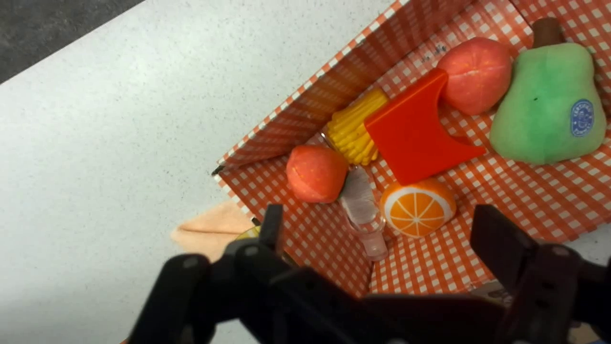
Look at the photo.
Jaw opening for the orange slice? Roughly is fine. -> 6 cm
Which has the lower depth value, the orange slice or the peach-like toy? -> The peach-like toy
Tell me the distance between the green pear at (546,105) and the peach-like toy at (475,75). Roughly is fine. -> 5 cm
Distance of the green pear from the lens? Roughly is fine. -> 22 cm
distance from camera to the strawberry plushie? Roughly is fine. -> 27 cm
